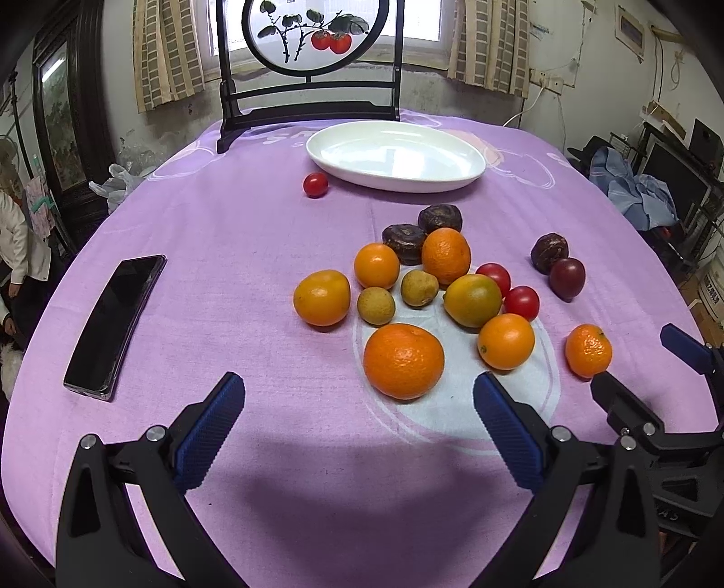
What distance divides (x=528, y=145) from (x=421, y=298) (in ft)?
1.873

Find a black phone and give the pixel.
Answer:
(116, 326)

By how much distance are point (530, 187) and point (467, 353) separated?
33.3cm

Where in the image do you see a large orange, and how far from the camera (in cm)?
(403, 361), 13.8 cm

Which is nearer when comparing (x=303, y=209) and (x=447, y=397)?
(x=447, y=397)

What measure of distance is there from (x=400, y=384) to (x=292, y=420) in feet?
0.218

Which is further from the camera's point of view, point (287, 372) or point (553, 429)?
point (287, 372)

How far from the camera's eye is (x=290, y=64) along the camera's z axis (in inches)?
15.29

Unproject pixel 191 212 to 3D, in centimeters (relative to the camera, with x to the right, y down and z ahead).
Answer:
(-20.6, -10.6, 28.9)

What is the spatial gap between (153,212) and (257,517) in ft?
1.235

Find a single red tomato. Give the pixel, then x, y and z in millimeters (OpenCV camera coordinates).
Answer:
(316, 184), at (-47, -129, 296)

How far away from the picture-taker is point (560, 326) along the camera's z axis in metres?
0.192

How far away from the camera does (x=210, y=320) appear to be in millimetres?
193

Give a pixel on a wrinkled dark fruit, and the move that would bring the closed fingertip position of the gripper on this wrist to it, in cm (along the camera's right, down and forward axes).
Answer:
(549,252), offset (18.1, -7.7, 8.5)

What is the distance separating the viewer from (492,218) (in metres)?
0.291

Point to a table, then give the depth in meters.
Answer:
[226,235], 0.258 meters

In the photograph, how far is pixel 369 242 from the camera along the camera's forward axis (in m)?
0.252

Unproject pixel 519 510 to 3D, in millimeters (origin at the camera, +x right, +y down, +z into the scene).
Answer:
(95, 125, 106)

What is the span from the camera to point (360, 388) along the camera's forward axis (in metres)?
0.163

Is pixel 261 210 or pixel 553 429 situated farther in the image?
pixel 261 210

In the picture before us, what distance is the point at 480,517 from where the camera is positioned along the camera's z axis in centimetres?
10.7

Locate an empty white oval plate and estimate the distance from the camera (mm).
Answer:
(362, 136), 419 mm

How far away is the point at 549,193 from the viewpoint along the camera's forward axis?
341 millimetres
